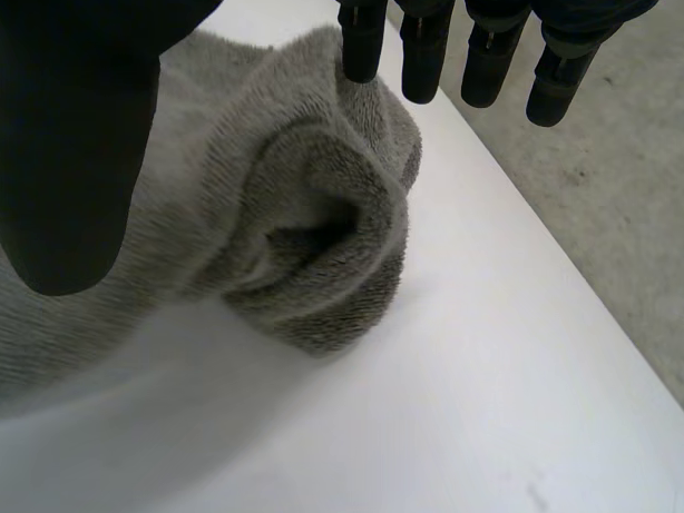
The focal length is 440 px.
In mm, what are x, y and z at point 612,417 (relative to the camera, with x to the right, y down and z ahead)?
(250, 150, 403)

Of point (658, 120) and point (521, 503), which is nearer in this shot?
point (521, 503)

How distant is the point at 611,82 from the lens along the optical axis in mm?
549

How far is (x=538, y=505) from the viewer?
280mm

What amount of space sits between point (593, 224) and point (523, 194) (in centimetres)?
10.2

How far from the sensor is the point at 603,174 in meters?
0.572

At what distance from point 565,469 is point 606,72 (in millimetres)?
483

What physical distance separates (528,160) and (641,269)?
206mm

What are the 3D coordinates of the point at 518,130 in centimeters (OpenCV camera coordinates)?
(25.4, -18.1, 63.0)

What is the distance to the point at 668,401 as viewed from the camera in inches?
21.36

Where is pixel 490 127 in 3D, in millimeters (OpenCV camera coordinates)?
(222, -193, 654)

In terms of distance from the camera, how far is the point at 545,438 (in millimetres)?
319

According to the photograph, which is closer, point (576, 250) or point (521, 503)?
point (521, 503)

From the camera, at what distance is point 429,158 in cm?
51.8

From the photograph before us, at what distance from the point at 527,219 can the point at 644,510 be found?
0.350 m

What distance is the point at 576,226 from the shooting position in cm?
60.4

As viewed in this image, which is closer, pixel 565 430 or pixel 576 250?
pixel 565 430

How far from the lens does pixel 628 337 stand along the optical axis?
58.3 centimetres

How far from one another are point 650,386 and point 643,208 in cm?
22.0

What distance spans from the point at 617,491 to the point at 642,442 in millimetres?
107

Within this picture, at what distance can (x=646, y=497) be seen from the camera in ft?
1.189
